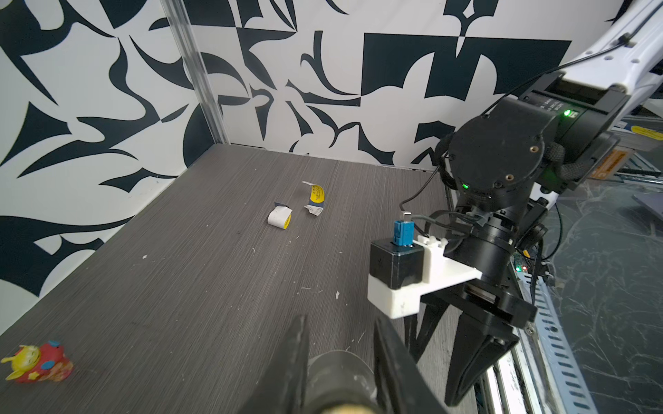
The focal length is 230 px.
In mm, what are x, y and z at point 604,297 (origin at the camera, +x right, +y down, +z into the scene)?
(455, 159, 394)

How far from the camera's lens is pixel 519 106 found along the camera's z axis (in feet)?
0.522

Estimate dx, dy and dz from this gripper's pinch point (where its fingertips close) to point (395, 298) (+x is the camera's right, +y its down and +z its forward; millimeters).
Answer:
(39, 13, 60)

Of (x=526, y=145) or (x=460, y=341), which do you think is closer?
(x=526, y=145)

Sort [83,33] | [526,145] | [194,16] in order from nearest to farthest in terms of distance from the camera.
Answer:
1. [526,145]
2. [83,33]
3. [194,16]

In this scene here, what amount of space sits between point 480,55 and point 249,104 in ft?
2.031

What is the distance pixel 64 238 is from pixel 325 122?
61.2 centimetres

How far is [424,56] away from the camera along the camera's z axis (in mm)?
536

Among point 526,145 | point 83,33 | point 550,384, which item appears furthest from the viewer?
point 83,33

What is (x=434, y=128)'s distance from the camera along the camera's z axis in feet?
2.095

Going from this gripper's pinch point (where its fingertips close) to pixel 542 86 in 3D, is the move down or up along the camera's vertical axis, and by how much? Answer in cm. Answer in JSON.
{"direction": "up", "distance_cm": 15.2}

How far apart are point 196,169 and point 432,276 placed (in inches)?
27.44

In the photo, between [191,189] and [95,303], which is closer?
[95,303]

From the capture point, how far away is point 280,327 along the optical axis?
1.205 ft

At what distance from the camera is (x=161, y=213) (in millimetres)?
540

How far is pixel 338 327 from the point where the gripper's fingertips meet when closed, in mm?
306

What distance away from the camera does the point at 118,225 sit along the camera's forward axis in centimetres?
51.9

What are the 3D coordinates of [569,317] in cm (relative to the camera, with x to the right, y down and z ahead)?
(37.4, 18.1, 37.4)

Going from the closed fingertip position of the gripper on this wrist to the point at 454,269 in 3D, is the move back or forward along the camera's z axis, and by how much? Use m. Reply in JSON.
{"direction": "forward", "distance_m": 0.094}

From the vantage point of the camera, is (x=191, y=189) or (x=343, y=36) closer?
(x=343, y=36)

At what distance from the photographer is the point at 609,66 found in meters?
0.207

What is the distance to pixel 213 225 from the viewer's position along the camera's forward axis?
51.5 centimetres

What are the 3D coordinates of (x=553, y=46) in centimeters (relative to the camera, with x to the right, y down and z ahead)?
(44.5, -29.4, 47.7)

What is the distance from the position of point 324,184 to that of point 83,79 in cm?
51.0

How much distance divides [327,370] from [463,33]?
0.630 m

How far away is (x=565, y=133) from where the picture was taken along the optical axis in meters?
0.197

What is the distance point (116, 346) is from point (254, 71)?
24.46 inches
